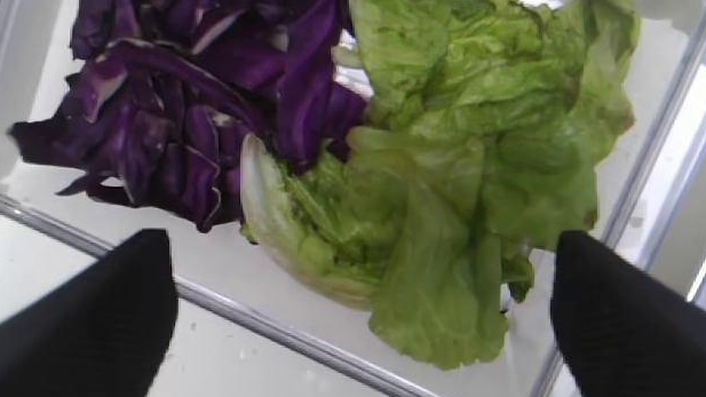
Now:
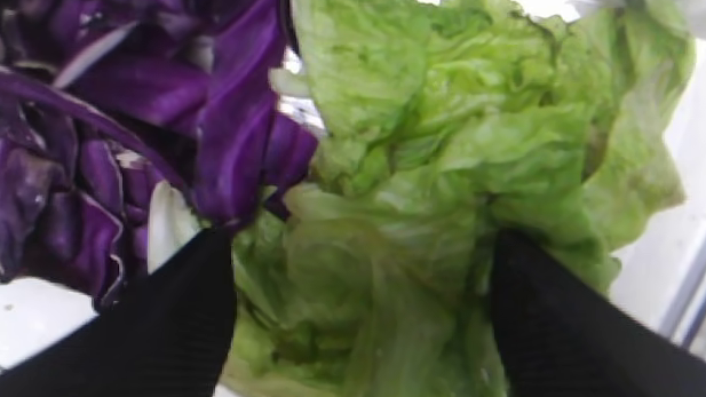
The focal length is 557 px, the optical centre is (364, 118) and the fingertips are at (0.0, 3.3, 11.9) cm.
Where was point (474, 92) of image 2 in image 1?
[482, 58]
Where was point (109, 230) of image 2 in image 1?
[209, 170]
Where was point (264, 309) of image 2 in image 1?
[326, 227]
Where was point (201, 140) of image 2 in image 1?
[280, 101]
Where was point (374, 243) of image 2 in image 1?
[410, 168]
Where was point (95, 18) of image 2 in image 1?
[214, 8]
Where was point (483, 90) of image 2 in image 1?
[489, 56]
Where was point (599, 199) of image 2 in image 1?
[578, 128]
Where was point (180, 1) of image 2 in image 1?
out of view
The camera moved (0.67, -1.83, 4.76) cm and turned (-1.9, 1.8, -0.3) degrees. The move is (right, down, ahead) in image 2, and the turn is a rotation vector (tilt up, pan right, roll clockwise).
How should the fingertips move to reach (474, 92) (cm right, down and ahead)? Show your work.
In image 1: (482, 58)
Lens distortion: small
With the camera's turn undone = (482, 58) rotated by (1.9, -1.8, 0.3) degrees = (465, 40)
Shift in y = 40 - 92 = -52 px
Pixels from centre = 40 - 118 = -78 px
Depth = (focal length × move down - pixels from centre × move ahead) / shift = (557 × (-1.83) - (-78) × 4.76) / (-52) = (-1019.31 - (-371.28)) / (-52) = -648.03 / (-52) = 12.5 cm
Right of the camera = (x - centre x) × depth / focal length = (474 - 364) × 12.5 / 557 = 2.5 cm
Down from the camera = (y - centre y) × depth / focal length = (92 - 118) × 12.5 / 557 = -0.6 cm
Offset = (right, down, depth) - fingertips = (2.5, -0.6, 12.5) - (0.0, 3.3, 11.9) = (2.5, -3.9, 0.6) cm
Between the fingers? no
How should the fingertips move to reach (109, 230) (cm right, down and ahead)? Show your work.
In image 1: (209, 170)
Lens distortion: small
With the camera's turn undone = (209, 170) rotated by (1.9, -1.8, 0.3) degrees = (190, 151)
Shift in x = 190 - 109 = 81 px
Pixels from centre = 190 - 364 = -174 px
Depth = (focal length × move right - pixels from centre × move ahead) / shift = (557 × 0.67 - (-174) × 4.76) / 81 = (373.19 - (-828.24)) / 81 = 1201.43 / 81 = 14.8 cm
Right of the camera = (x - centre x) × depth / focal length = (109 - 364) × 14.8 / 557 = -6.8 cm
Down from the camera = (y - centre y) × depth / focal length = (230 - 118) × 14.8 / 557 = 3.0 cm
Offset = (right, down, depth) - fingertips = (-6.8, 3.0, 14.8) - (0.0, 3.3, 11.9) = (-6.8, -0.3, 2.9) cm
Between the fingers? no
